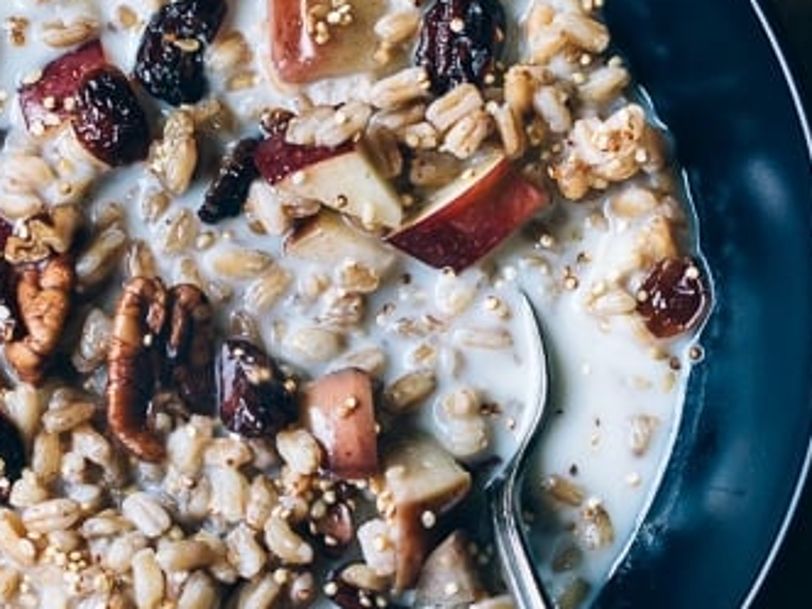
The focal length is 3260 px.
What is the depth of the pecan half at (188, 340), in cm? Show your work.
Edges: (190, 283), (190, 412)
True span ≈ 2.2 cm
Apparent span = 412 - 283 = 129 px
Depth = focal length · true span / apparent span = 3260 · 2.2 / 129 = 55.6 cm
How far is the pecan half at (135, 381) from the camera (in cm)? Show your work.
Edges: (136, 276), (135, 458)
True span ≈ 3.2 cm
Apparent span = √((136 - 135)² + (458 - 276)²) = 182 px
Depth = focal length · true span / apparent span = 3260 · 3.2 / 182 = 57.3 cm
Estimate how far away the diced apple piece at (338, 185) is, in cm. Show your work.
Edges: (278, 182), (401, 226)
True span ≈ 2.3 cm
Apparent span = √((401 - 278)² + (226 - 182)²) = 131 px
Depth = focal length · true span / apparent span = 3260 · 2.3 / 131 = 57.2 cm
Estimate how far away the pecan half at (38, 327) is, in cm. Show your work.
Edges: (52, 254), (29, 384)
True span ≈ 2.3 cm
Apparent span = √((52 - 29)² + (384 - 254)²) = 132 px
Depth = focal length · true span / apparent span = 3260 · 2.3 / 132 = 56.8 cm
